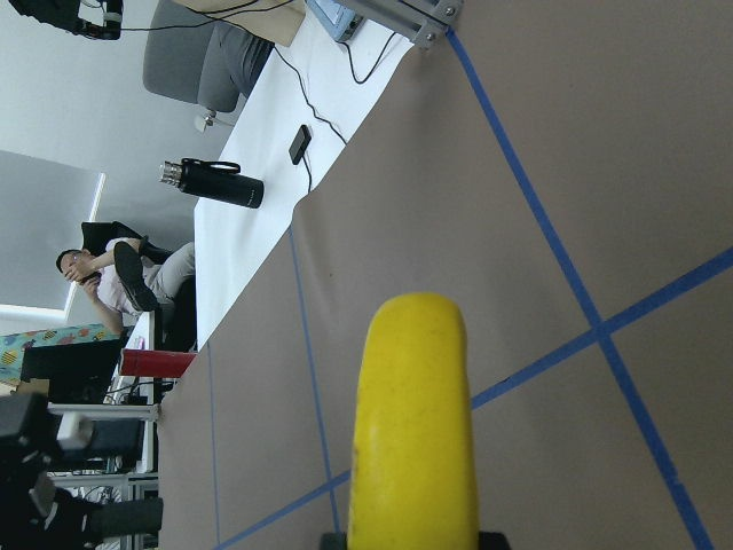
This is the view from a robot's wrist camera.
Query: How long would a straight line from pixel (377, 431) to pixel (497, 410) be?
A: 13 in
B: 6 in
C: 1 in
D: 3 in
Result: A
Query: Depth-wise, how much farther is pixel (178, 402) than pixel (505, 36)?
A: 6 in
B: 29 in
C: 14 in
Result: B
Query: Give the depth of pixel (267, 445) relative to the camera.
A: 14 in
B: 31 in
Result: B
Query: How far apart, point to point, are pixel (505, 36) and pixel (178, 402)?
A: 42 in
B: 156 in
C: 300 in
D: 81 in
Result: A
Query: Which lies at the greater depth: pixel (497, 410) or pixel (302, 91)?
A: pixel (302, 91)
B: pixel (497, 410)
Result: A
